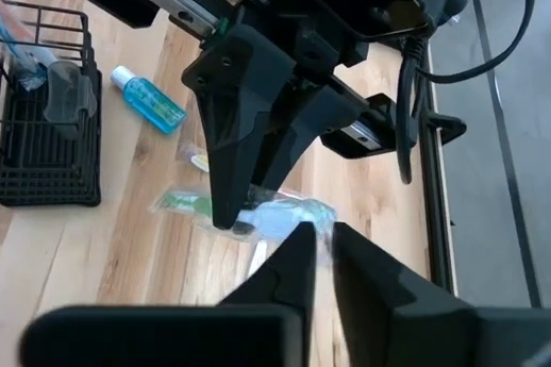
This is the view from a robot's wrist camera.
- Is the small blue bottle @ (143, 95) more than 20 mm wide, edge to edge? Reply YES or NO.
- YES
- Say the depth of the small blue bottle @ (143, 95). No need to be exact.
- ~385 mm
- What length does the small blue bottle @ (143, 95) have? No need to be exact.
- ~94 mm
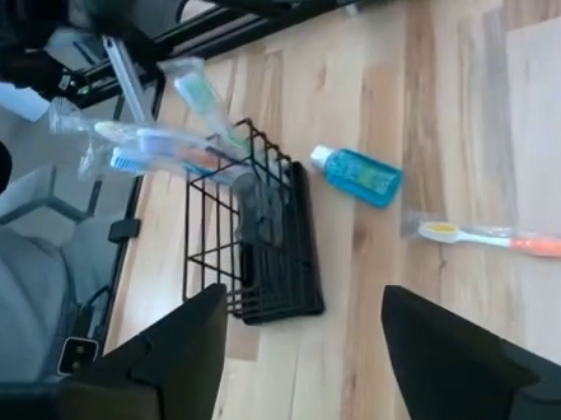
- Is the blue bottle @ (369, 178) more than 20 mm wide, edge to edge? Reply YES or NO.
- YES
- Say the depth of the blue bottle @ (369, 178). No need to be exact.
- ~364 mm
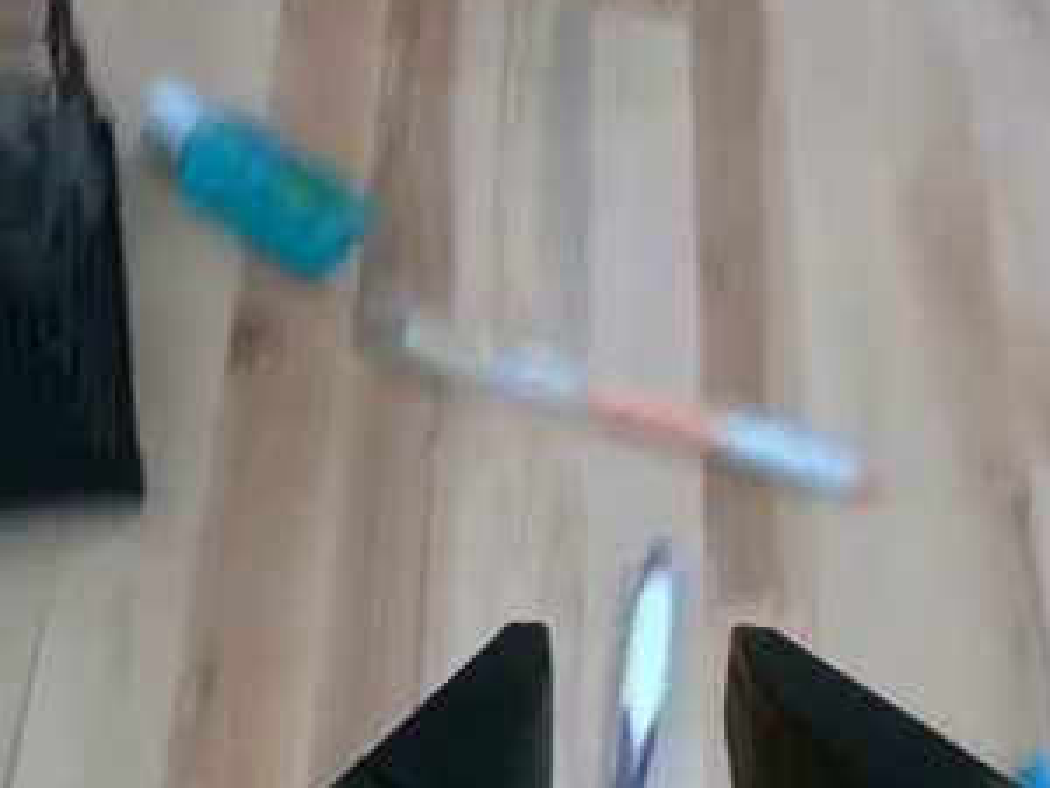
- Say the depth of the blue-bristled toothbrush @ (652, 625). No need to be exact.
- ~393 mm
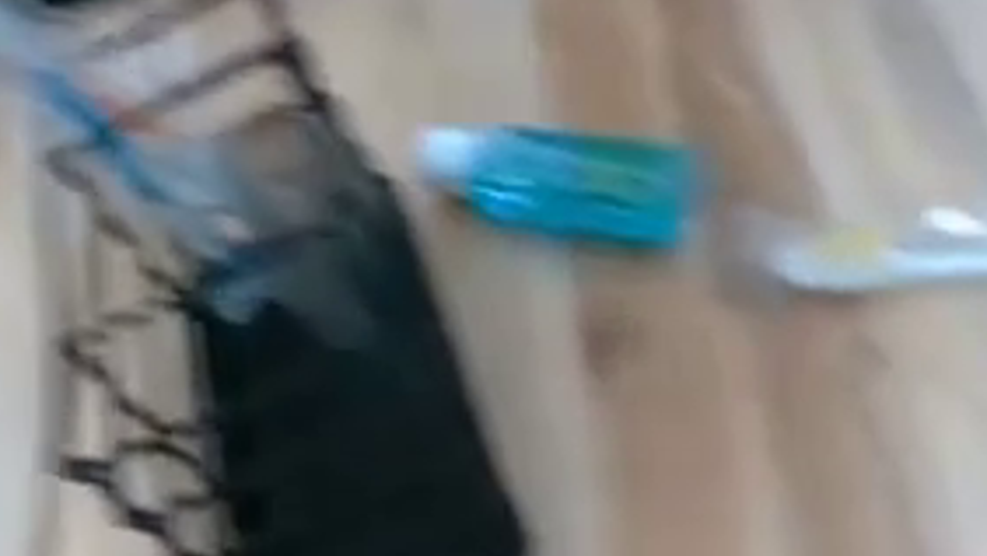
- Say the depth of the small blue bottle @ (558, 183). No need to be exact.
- ~353 mm
